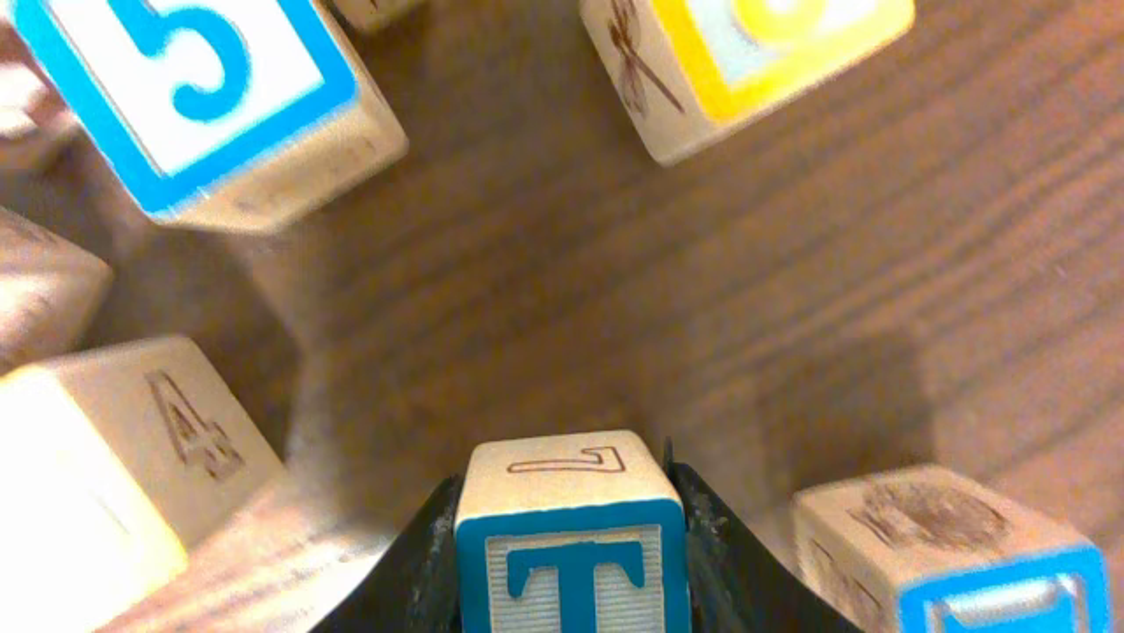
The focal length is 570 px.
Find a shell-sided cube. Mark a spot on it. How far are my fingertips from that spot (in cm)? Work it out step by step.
Where the fingertips would meet: pixel (555, 523), depth ≈ 9.5 cm
Shell-sided cube: pixel (571, 524), depth ≈ 7.5 cm
Ahead = object depth - fingertip depth = 7.5 - 9.5 = -2.0 cm
Right of the fingertips ≈ 0.2 cm
Down from the fingertips ≈ -0.7 cm
Total distance = sqrt(ahead^2 + right^2 + down^2) = sqrt((-2.0)^2 + 0.2^2 + (-0.7)^2) = 2.1 cm
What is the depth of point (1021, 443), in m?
0.109
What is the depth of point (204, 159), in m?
0.067
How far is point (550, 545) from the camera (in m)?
0.075
